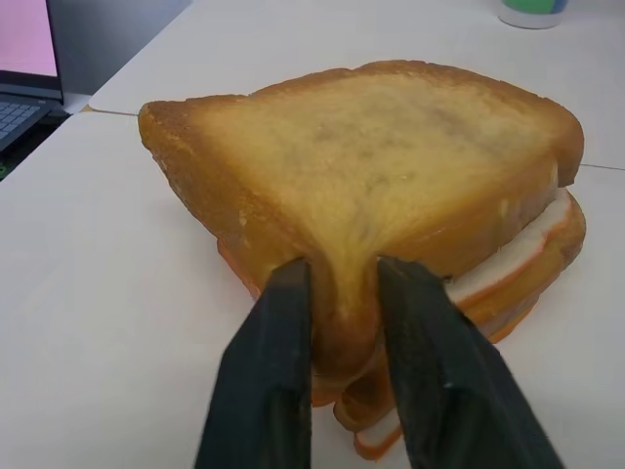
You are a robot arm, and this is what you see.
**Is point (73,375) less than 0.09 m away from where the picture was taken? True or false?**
false

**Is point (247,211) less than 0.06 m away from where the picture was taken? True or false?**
false

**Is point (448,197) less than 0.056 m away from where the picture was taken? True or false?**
false

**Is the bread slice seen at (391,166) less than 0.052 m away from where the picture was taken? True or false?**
false

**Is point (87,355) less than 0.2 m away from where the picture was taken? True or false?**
true

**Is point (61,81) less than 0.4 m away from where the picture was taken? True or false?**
false

